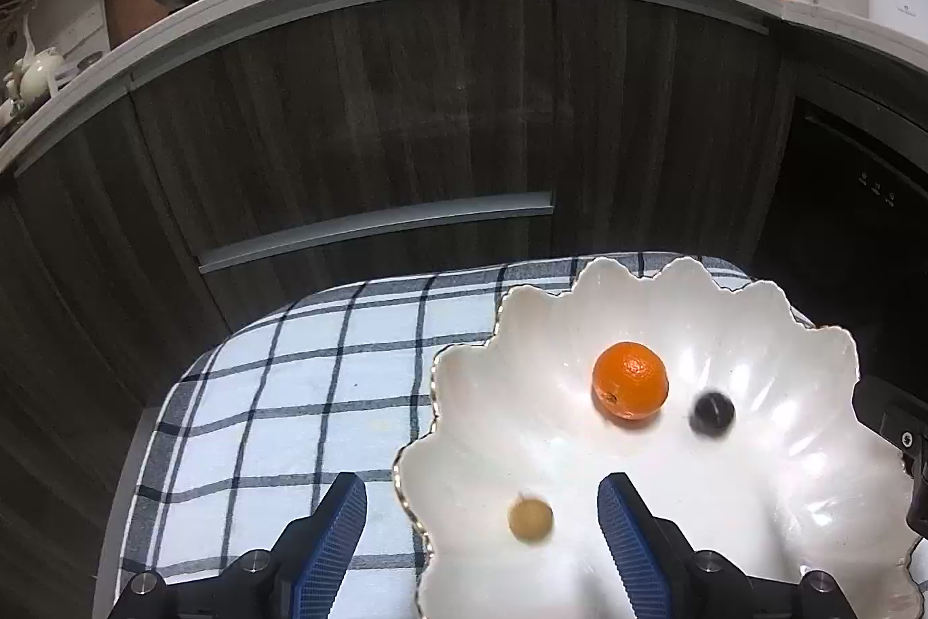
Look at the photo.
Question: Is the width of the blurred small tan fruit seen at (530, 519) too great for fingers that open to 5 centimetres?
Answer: no

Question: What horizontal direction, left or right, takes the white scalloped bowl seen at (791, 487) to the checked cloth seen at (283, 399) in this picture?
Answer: left

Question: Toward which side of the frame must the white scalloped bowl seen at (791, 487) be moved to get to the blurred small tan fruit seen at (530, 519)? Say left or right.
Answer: left

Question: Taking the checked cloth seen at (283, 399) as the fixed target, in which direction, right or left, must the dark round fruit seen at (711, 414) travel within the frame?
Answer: left

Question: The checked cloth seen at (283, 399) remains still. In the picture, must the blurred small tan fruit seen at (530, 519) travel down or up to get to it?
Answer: up

